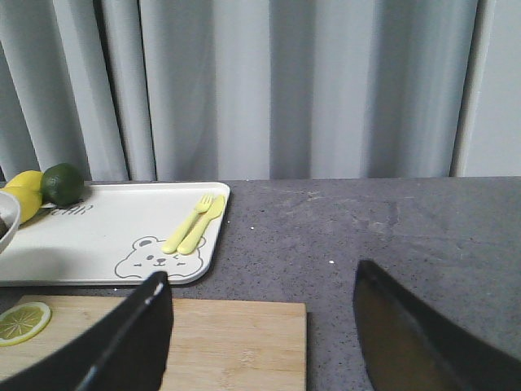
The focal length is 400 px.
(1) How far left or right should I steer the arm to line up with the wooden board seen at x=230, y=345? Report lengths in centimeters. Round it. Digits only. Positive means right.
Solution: -3
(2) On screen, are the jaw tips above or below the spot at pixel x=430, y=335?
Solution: above
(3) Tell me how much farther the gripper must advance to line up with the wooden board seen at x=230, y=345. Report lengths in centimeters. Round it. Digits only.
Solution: 21
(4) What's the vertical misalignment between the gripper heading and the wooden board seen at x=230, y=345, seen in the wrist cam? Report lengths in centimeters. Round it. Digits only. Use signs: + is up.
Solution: -20
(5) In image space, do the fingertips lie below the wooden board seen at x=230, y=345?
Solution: no
